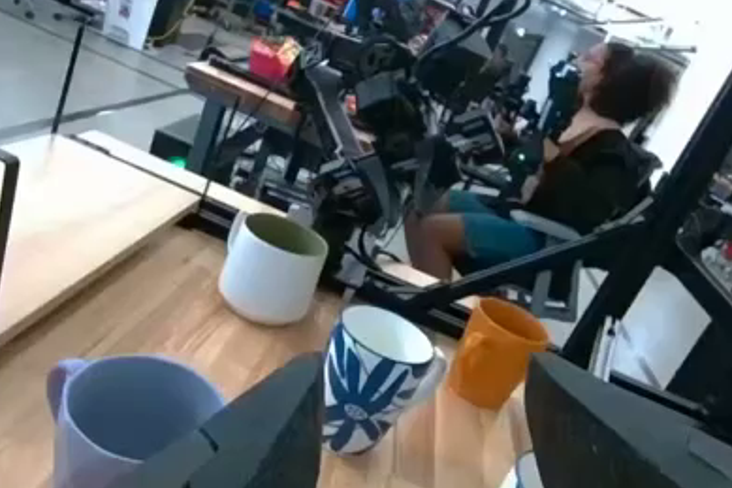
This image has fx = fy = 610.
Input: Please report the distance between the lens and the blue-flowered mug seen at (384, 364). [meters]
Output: 0.438 m
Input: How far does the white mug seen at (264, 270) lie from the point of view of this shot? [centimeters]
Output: 62.1 cm
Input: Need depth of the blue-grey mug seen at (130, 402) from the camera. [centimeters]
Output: 36.7 cm
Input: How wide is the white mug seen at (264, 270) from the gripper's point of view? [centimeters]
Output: 9.6 cm
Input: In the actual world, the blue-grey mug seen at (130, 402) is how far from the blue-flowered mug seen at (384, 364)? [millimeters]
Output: 170 mm
